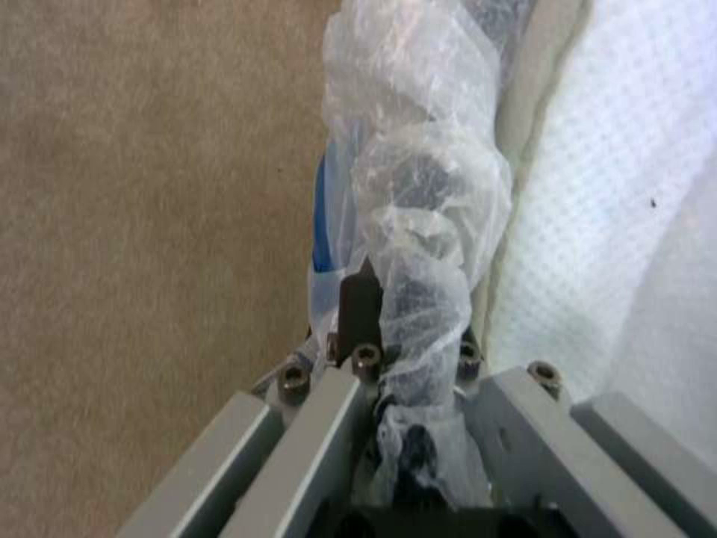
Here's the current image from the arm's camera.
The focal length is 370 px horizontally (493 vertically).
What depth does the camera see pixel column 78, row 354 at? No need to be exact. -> Depth: 0.34 meters.
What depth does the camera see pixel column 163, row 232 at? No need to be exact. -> Depth: 0.39 meters.
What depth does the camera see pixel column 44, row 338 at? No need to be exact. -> Depth: 0.33 meters.
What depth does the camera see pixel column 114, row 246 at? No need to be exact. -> Depth: 0.37 meters.
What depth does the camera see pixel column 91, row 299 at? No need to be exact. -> Depth: 0.35 meters.
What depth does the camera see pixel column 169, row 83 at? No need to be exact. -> Depth: 0.42 meters.
